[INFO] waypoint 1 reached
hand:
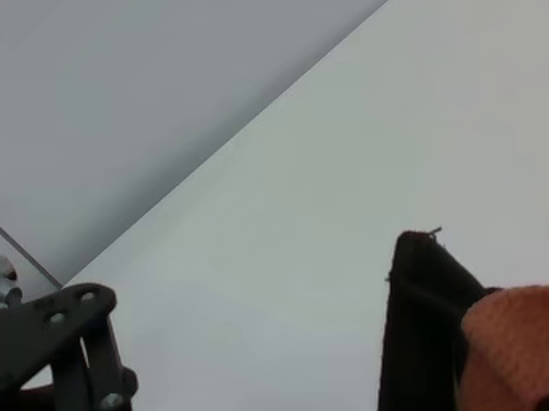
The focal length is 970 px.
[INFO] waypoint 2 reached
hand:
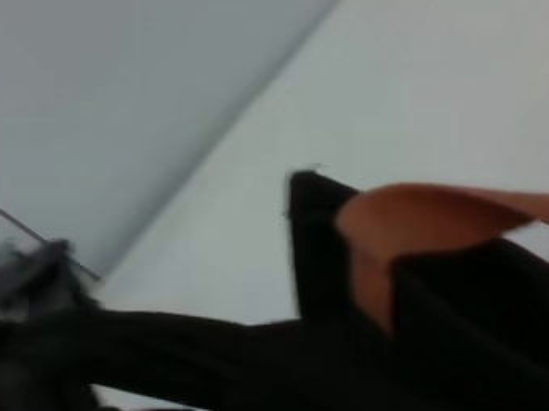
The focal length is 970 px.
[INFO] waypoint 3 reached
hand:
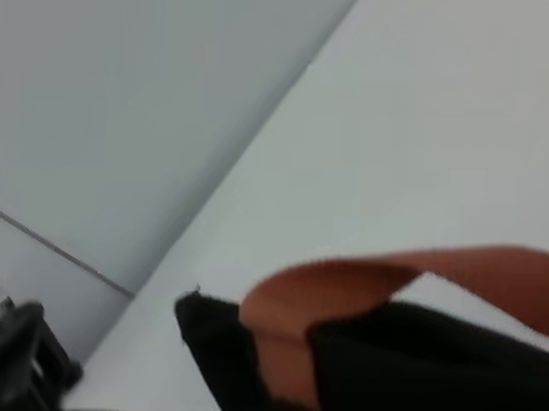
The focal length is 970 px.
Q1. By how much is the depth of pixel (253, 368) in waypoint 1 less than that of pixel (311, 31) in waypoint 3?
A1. 11.3 inches

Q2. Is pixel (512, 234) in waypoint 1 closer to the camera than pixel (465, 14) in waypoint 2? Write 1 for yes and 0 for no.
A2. 1

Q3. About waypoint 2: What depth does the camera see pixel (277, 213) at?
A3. 26.5 inches

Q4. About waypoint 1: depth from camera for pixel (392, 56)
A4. 26.8 inches

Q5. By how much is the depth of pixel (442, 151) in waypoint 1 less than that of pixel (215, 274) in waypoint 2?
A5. 4.1 inches

